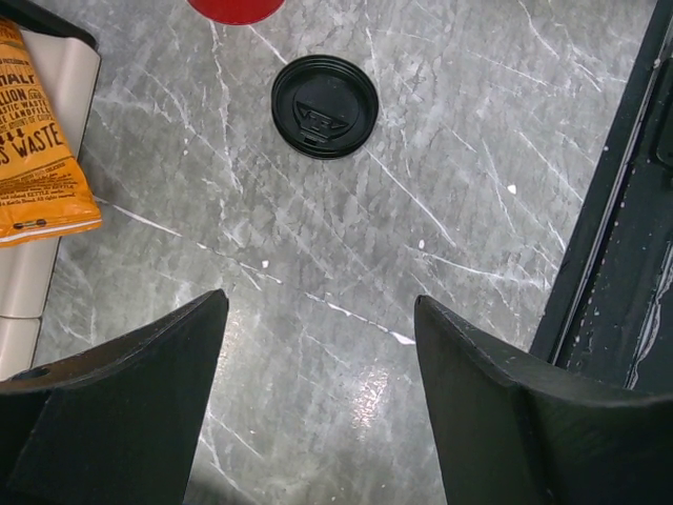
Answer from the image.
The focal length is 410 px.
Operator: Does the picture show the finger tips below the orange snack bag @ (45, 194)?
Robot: Yes
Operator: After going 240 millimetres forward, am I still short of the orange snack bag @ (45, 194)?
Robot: No
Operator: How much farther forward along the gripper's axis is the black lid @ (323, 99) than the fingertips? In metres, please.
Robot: 0.26 metres
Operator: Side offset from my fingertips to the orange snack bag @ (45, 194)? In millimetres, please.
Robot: Left by 200 millimetres
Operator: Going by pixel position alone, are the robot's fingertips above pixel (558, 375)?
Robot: Yes
